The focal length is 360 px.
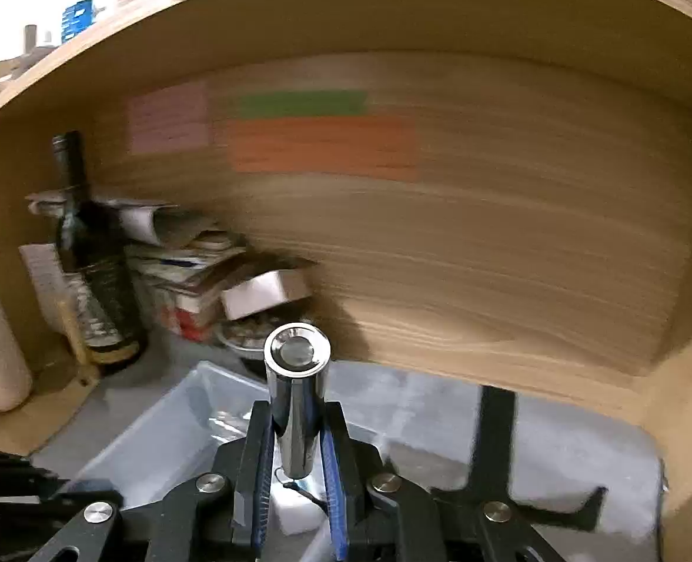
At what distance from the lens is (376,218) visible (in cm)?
37.0

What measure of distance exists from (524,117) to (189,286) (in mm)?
365

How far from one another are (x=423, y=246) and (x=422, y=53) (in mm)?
192

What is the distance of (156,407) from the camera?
0.743 ft

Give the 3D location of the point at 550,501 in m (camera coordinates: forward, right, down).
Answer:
(0.229, 0.184, 0.176)

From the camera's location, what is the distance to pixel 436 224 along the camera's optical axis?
35.1cm

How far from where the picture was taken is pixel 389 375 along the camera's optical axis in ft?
1.23

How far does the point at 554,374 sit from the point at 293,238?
0.34 m

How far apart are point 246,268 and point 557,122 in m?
0.34

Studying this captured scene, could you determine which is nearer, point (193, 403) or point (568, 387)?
point (193, 403)

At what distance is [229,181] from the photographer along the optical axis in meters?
0.41

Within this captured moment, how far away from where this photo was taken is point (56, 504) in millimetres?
128

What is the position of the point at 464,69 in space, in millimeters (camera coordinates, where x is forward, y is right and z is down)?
(277, 113, -193)

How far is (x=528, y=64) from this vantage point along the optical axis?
25.2 centimetres

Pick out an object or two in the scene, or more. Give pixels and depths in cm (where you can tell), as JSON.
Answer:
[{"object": "bin", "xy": [161, 441], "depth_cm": 23.2}, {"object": "shiny metal cylinder", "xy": [296, 400]}]

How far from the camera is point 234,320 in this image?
0.38 meters

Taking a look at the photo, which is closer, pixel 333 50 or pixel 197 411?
pixel 197 411
